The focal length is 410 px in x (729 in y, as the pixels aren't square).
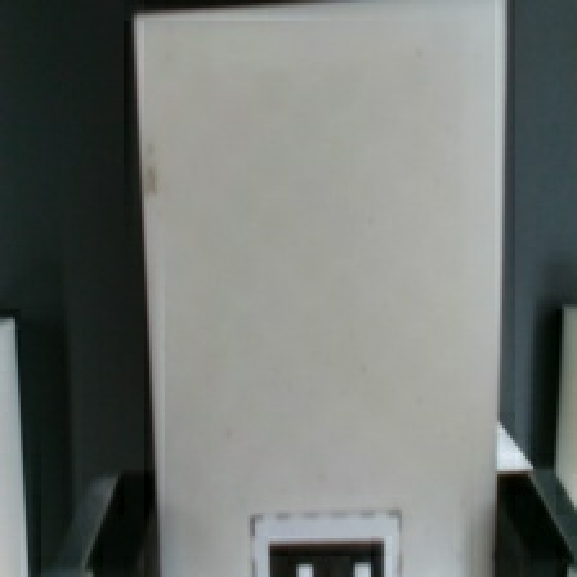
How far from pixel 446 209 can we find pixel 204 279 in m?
0.059

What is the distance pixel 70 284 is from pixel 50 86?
0.229 feet

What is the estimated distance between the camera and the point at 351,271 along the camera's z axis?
0.099 meters

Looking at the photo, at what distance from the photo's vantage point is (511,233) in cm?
25.5

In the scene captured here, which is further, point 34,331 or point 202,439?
point 34,331

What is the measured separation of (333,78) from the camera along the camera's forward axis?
9.6 cm

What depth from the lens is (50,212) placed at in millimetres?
257

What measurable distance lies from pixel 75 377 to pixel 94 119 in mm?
94

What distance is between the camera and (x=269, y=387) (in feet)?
0.332

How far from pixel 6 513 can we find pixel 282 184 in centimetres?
26.9

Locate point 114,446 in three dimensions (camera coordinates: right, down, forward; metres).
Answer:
(-0.117, 0.060, 0.269)

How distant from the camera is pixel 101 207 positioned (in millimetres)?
256

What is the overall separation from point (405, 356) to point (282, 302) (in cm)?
3.2

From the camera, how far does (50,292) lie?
26.2 centimetres

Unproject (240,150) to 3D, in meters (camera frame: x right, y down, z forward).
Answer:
(-0.012, -0.018, 0.097)

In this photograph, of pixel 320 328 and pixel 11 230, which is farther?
pixel 11 230

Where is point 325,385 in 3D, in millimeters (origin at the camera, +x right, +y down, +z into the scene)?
(8, 14, 101)

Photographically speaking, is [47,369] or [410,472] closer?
[410,472]

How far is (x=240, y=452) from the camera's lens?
4.03 inches

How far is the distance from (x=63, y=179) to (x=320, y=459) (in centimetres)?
22.3

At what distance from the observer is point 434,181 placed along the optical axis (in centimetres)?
9.8
